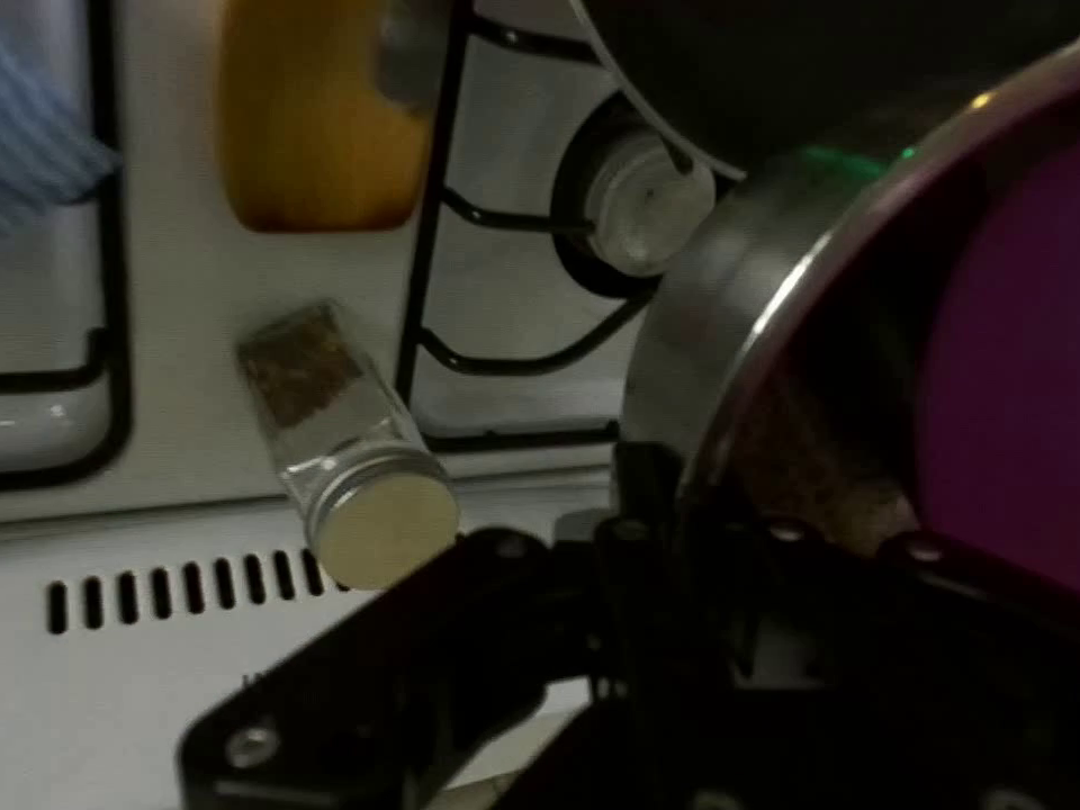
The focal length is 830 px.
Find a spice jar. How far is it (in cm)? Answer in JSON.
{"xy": [362, 479], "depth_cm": 22.4}
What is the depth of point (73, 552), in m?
0.296
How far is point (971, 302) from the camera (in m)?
0.164
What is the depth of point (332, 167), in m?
0.265
